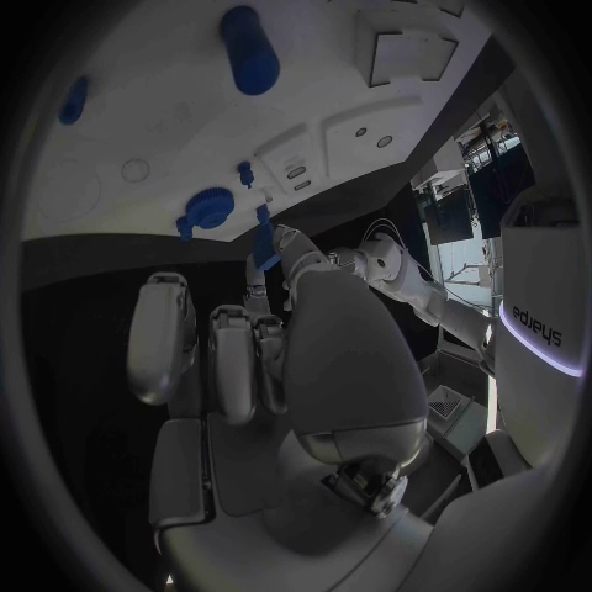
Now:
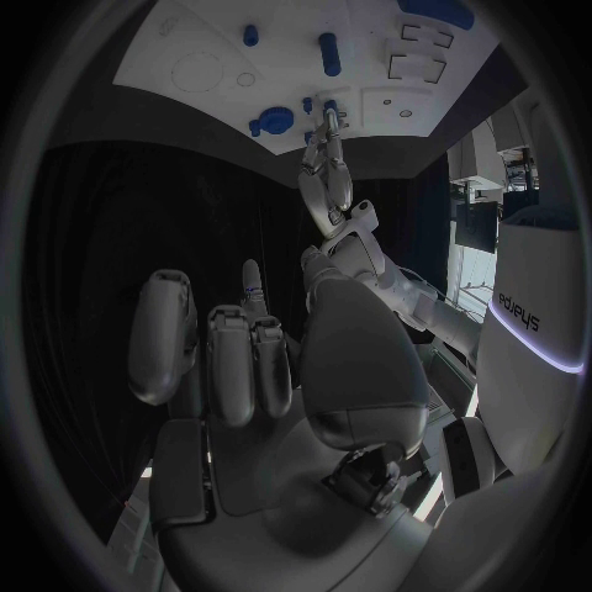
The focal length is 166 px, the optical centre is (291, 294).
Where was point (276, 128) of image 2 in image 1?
[212, 220]
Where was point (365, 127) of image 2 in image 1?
[332, 176]
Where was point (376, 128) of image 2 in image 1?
[345, 173]
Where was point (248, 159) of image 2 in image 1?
[198, 255]
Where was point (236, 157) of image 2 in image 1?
[182, 258]
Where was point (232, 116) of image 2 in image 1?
[149, 223]
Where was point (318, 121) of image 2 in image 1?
[268, 190]
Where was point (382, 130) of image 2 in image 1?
[353, 171]
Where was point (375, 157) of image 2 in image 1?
[344, 203]
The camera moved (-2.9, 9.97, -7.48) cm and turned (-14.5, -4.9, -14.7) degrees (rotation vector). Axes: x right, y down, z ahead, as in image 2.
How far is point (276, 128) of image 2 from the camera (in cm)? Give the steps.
Same point in image 1: (212, 220)
Lens distortion: too large to triangulate
Depth ≈ 24.0 cm
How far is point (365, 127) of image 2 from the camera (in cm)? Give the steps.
Same point in image 1: (332, 176)
Lens distortion: too large to triangulate
Depth ≈ 25.6 cm
